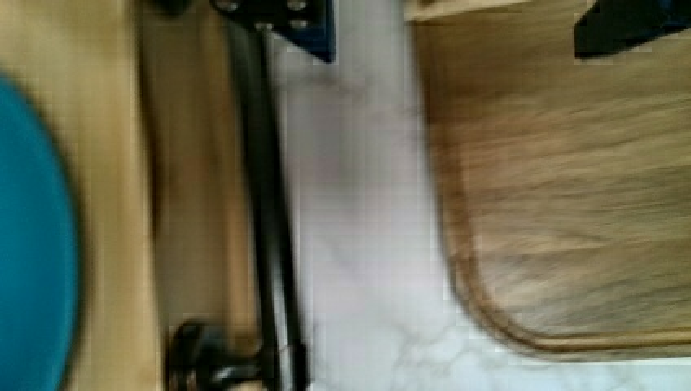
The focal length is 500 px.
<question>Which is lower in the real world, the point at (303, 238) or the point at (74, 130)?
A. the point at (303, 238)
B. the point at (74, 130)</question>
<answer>A</answer>
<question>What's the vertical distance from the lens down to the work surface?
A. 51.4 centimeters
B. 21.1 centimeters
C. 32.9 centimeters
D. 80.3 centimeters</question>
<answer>C</answer>
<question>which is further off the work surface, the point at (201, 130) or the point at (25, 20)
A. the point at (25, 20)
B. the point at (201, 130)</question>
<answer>A</answer>
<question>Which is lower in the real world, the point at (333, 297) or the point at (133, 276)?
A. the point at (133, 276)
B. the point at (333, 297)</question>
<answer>B</answer>
